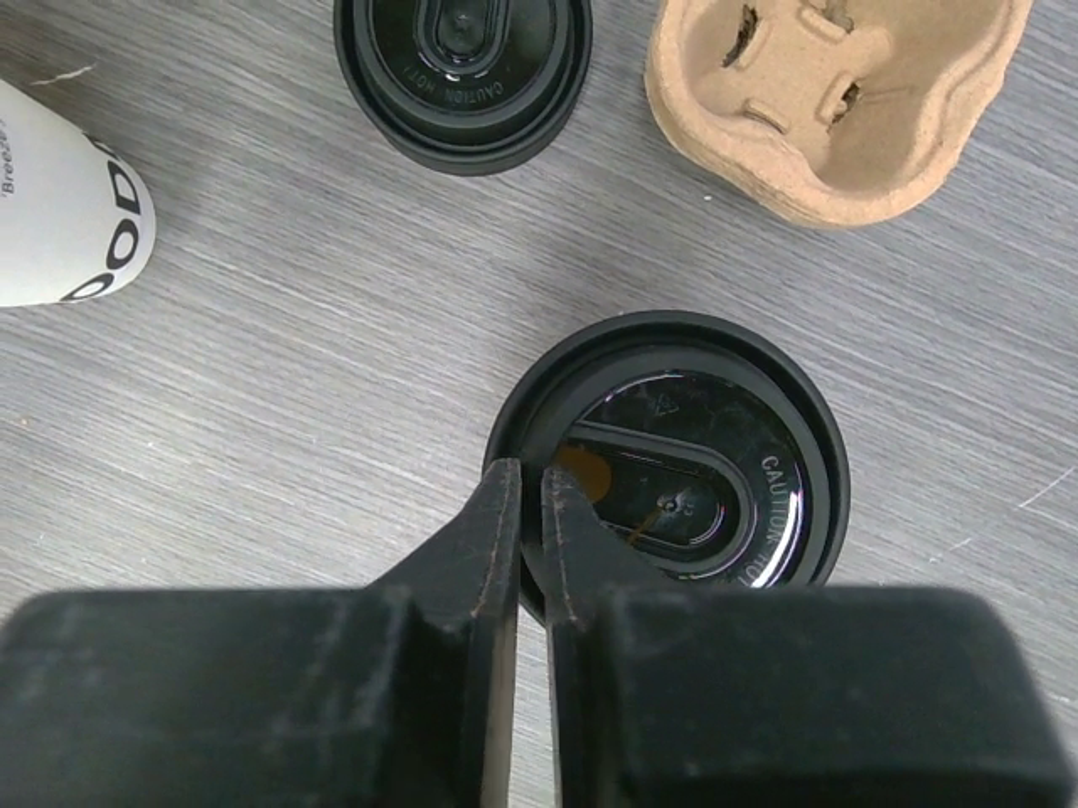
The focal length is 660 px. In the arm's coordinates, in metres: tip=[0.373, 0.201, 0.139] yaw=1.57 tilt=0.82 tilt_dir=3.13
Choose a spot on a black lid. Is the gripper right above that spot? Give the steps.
Black lid: at (469, 85)
Where the gripper would land: (529, 482)
Gap right in the image ≈ -0.021 m
Gap up in the image ≈ 0.120 m
Image right, in the arm's axes = (cos(yaw), sin(yaw)) = (cos(1.57), sin(1.57)) = (0.001, 1.000)
Image up, in the arm's axes = (-sin(yaw), cos(yaw)) = (-1.000, 0.001)
Move = gap right × image right + gap up × image up = -0.021 × (0.001, 1.000) + 0.120 × (-1.000, 0.001) = (-0.120, -0.021) m
Target = tip + move = (0.373, 0.201) + (-0.120, -0.021) = (0.253, 0.180) m
Length of the move = √((-0.120)² + (-0.021)²) = 0.122 m
Lined up (within 0.02 m)? 0.122 ≥ 0.02, so no
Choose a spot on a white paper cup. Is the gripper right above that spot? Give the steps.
White paper cup: at (76, 209)
Where the gripper would land: (529, 482)
Gap right in the image ≈ -0.144 m
Gap up in the image ≈ 0.075 m
Image right, in the arm's axes = (cos(yaw), sin(yaw)) = (cos(1.57), sin(1.57)) = (0.001, 1.000)
Image up, in the arm's axes = (-sin(yaw), cos(yaw)) = (-1.000, 0.001)
Move = gap right × image right + gap up × image up = -0.144 × (0.001, 1.000) + 0.075 × (-1.000, 0.001) = (-0.075, -0.144) m
Target = tip + move = (0.373, 0.201) + (-0.075, -0.144) = (0.298, 0.057) m
Length of the move = √((-0.075)² + (-0.144)²) = 0.162 m
Lined up (within 0.02 m)? 0.162 ≥ 0.02, so no
